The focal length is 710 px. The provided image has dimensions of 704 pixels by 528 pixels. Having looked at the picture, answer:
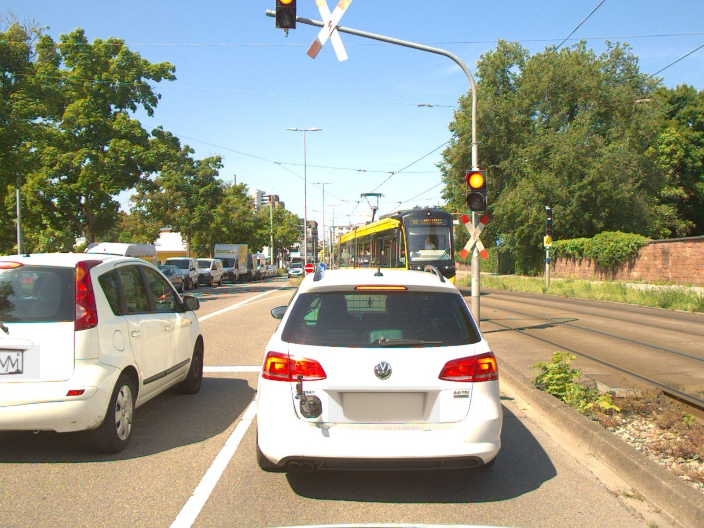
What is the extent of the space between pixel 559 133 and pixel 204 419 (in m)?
47.6

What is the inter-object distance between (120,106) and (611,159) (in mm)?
36604

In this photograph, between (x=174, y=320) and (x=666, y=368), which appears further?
(x=666, y=368)

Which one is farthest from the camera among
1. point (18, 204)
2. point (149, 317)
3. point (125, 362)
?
point (18, 204)

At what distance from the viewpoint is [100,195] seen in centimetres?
3347

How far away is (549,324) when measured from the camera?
15146mm

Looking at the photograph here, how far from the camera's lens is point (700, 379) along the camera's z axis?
26.4 feet

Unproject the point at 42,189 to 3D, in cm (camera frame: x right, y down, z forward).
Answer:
(-1290, -294, 2988)

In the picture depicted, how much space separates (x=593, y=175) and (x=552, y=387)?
45179mm

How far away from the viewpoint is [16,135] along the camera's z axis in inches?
964

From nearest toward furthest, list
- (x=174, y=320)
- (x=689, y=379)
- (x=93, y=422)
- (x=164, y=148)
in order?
(x=93, y=422), (x=174, y=320), (x=689, y=379), (x=164, y=148)

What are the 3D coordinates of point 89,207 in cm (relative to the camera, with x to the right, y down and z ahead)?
(-1253, -258, 3418)

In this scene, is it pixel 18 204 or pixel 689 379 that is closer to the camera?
pixel 689 379

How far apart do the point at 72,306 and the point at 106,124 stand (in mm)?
29820

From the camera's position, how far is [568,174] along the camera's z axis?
52908 mm

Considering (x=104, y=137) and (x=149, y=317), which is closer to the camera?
(x=149, y=317)

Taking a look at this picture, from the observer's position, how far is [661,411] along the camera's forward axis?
7.28 meters

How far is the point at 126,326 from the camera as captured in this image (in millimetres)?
5835

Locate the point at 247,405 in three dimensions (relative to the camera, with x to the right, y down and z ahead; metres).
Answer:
(-1.11, 1.44, 7.60)

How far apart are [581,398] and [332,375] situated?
10.7 feet

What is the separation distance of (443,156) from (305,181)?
15.7 m

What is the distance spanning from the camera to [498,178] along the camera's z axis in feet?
186

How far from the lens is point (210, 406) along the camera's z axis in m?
7.55
